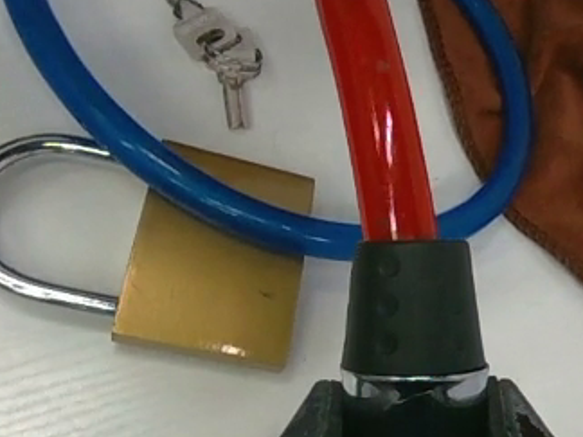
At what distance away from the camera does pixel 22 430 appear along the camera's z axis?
0.224 meters

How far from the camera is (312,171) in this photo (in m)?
0.281

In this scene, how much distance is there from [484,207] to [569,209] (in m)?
0.046

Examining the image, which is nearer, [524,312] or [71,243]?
[71,243]

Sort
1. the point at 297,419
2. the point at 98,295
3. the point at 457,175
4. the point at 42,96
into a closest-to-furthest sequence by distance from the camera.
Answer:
the point at 297,419 < the point at 98,295 < the point at 42,96 < the point at 457,175

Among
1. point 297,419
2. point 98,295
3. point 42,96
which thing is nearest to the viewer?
point 297,419

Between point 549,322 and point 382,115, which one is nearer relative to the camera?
point 382,115

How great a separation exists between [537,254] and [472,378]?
0.601ft

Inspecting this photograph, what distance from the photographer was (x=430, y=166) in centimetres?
29.4

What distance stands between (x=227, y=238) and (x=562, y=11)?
173 mm

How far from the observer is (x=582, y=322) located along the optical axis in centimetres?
27.9

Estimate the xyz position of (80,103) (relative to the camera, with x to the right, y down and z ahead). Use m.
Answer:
(-0.060, -0.033, 0.247)

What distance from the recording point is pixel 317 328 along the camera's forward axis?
0.255 m

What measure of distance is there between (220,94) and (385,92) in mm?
162

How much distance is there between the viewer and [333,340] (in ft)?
0.836

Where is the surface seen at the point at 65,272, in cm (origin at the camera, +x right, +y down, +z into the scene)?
(-6.6, 1.7, 24.6)

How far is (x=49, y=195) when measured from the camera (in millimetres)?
256

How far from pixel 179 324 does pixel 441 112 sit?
13.8 cm

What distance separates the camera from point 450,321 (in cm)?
11.7

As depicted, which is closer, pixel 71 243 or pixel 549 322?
pixel 71 243

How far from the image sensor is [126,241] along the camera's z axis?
0.254 meters

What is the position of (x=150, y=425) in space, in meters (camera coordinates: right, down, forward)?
(-0.040, 0.060, 0.231)

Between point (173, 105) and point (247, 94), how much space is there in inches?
1.04
